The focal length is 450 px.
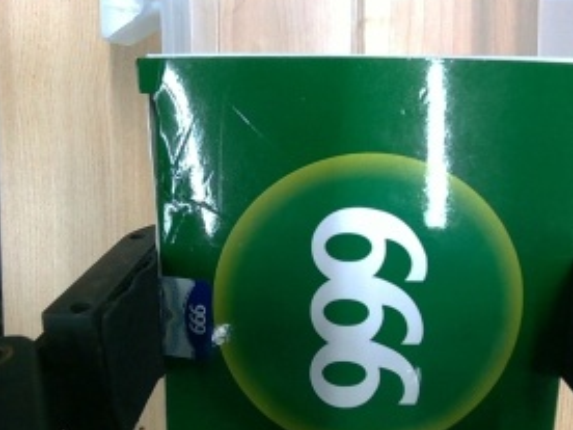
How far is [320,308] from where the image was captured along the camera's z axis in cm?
7.9

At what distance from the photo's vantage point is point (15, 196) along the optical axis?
23.9 cm

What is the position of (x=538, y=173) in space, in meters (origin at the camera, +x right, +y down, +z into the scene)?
(0.043, -0.007, 0.074)

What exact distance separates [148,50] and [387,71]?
196mm

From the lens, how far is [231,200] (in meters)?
0.08

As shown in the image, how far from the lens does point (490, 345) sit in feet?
0.26

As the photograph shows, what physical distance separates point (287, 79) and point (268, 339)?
4.5 cm

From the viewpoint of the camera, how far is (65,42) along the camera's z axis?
23.6 cm

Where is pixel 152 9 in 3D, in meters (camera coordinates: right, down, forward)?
(-0.046, -0.071, 0.159)

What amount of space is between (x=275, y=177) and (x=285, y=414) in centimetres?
4.4

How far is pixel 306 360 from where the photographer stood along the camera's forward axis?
8.1 centimetres

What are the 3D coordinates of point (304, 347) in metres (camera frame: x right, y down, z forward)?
(0.003, 0.024, 0.080)

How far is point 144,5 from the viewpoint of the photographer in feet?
0.54

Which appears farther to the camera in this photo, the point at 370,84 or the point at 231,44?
the point at 231,44

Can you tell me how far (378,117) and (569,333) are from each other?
0.05 m

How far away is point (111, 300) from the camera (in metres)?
0.07

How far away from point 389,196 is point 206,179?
31mm

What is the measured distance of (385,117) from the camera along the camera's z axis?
0.07 metres

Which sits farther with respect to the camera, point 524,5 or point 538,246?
point 524,5

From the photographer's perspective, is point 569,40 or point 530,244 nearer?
point 530,244

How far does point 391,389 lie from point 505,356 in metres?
0.02
